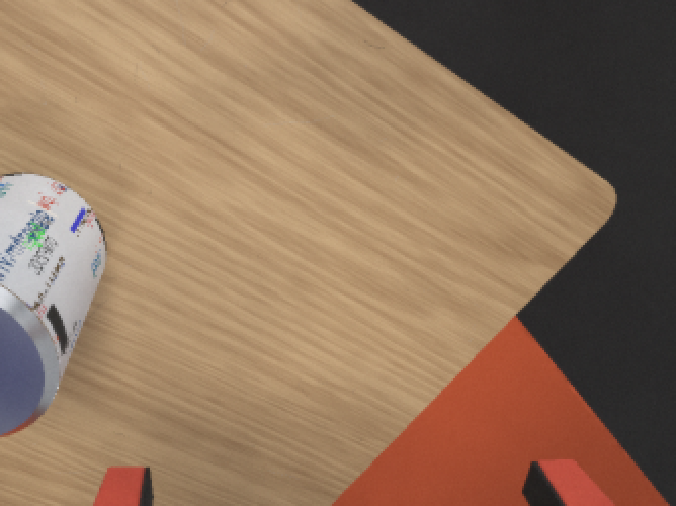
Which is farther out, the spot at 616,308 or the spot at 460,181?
the spot at 616,308

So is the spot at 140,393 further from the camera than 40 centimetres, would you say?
no

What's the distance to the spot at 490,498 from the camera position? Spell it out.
forty centimetres

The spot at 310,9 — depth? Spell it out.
twenty-five centimetres

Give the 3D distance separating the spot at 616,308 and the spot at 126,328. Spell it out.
one hundred twenty-eight centimetres

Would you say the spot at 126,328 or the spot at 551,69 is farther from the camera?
the spot at 551,69

